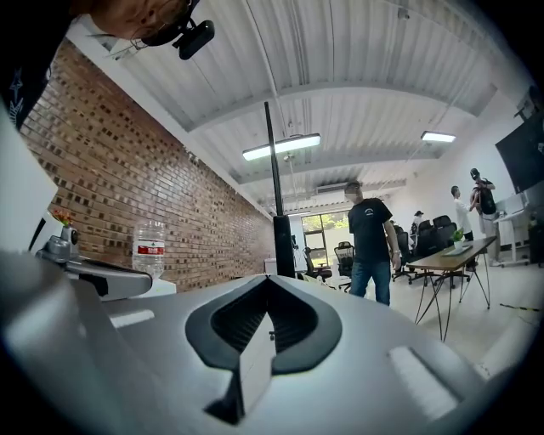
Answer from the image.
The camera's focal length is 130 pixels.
Query: Given the surface at <261, 248> and the surface at <242, 195>, return the one farther from the camera. Use a full sentence.
Result: Of the surface at <261, 248> and the surface at <242, 195>, the more remote from the camera is the surface at <261, 248>.
Query: Given the surface at <336, 162> and the surface at <351, 169>, return the one farther from the camera. Use a full sentence.
Result: Of the surface at <336, 162> and the surface at <351, 169>, the more remote from the camera is the surface at <351, 169>.
Query: Given the surface at <235, 143> and the surface at <265, 269>, return the one farther from the camera. Use a full sentence.
Result: Of the surface at <235, 143> and the surface at <265, 269>, the more remote from the camera is the surface at <265, 269>.
Query: Say the depth of the surface at <268, 209>. Use a full sentence.
Result: Measured from the camera, the surface at <268, 209> is 12.9 ft away.
Query: how far the surface at <265, 269> from the surface at <336, 162>
Use a full sentence.
Result: As the crow flies, the surface at <265, 269> to the surface at <336, 162> is 9.7 ft.
Query: Measure the straight-line distance from the surface at <261, 248> to the surface at <235, 143>. Use a full sentence.
Result: The estimated distance from the surface at <235, 143> to the surface at <261, 248> is 8.0 ft.
Query: Next, the distance between the surface at <351, 169> and the surface at <268, 209>. Use a full sentence.
Result: The direct distance between the surface at <351, 169> and the surface at <268, 209> works out to 8.3 ft.
